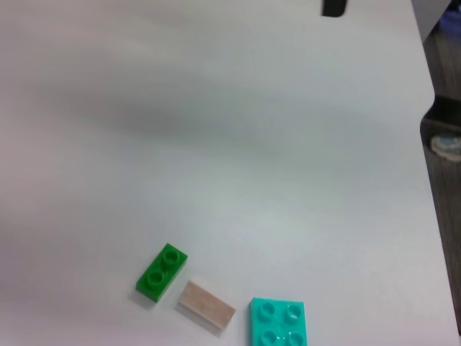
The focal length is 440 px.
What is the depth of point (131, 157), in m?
0.304
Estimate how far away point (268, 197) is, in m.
0.306
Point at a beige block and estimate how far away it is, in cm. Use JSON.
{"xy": [207, 308], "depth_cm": 24.6}
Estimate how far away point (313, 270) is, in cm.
28.0
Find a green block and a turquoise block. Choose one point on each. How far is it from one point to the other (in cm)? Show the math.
Green block: pixel (162, 271), depth ≈ 25.3 cm
Turquoise block: pixel (279, 321), depth ≈ 24.9 cm
Gap in the image plane ≈ 7.2 cm
Depth gap = 25.3 - 24.9 = 0.4 cm
Total distance = sqrt(gap in the image plane^2 + depth gap^2) = sqrt(7.2^2 + 0.4^2) = 7.2 cm
